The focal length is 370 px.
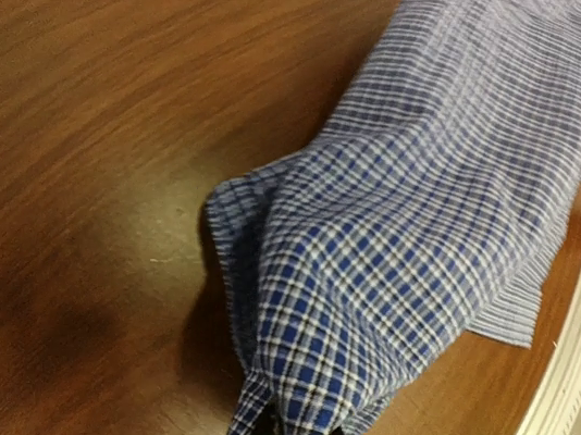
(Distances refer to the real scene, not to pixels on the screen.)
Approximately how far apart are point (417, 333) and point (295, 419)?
0.066 m

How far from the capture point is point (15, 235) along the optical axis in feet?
0.451

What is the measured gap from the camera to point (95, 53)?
0.540ft

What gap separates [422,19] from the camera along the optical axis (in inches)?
6.87

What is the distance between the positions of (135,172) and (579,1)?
0.303 metres

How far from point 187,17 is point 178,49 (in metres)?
0.025

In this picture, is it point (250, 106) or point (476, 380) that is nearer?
point (250, 106)

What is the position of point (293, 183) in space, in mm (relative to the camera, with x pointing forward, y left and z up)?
(156, -1, 15)

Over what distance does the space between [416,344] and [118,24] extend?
0.713ft

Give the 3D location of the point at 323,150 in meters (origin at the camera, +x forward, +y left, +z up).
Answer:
(0.161, -0.015, 0.030)

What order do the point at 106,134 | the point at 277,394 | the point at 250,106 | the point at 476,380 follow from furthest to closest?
the point at 476,380 → the point at 250,106 → the point at 106,134 → the point at 277,394

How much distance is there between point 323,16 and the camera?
0.233 metres

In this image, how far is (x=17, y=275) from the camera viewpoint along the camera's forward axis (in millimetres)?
135

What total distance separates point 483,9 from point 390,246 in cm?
16.2

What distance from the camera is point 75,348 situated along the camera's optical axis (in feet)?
0.463

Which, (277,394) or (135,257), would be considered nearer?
(277,394)

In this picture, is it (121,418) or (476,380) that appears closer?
(121,418)

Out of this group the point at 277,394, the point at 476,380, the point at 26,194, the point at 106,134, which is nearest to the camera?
the point at 277,394

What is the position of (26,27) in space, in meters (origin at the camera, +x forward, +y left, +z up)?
(0.149, 0.147, 0.107)

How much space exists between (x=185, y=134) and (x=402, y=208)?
0.368 ft

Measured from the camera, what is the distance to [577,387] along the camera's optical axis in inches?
12.43

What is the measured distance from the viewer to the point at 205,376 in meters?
0.164

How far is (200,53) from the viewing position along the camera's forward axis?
0.624ft
